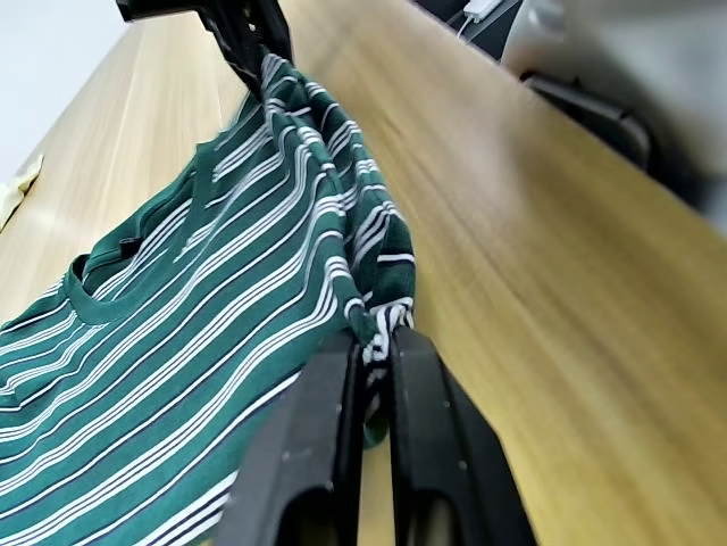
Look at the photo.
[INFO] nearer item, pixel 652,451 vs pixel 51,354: pixel 652,451
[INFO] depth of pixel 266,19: 21cm
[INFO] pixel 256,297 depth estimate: 14cm
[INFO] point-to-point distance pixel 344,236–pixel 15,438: 25cm
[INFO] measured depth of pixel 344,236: 13cm
